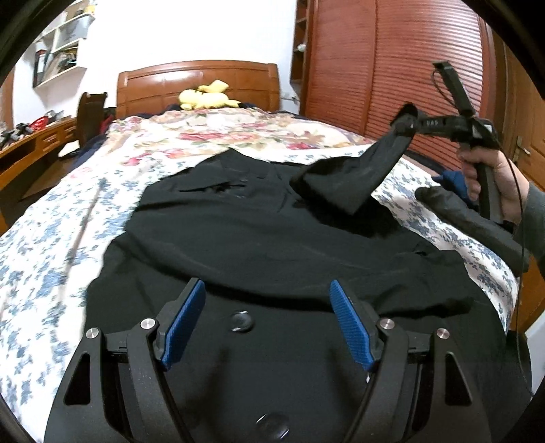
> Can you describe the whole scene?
A bedroom is seen from the foot of a bed with a floral cover, where a large black garment is spread out. Two gripper fingers with blue tips reach in from the bottom, while a hand on the right holds a similar gripper device that is lifting part of the garment. A yellow plush toy lies near the headboard, with wooden furniture on both sides of the room.
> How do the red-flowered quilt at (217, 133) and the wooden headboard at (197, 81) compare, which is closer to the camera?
The red-flowered quilt is nearer.
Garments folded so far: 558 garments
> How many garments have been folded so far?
So far, 558 garments have been folded.
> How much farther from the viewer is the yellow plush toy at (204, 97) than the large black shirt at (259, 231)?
It's 95.6 cm farther away.
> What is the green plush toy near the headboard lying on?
The plush toy near the headboard is actually yellow, and it is lying on the bed.
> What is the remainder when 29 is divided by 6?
Five
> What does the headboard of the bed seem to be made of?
Brown wood
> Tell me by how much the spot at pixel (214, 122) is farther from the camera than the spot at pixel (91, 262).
About 92.0 cm further away.
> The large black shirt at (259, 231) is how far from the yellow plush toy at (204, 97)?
The distance is about 142.1 cm.
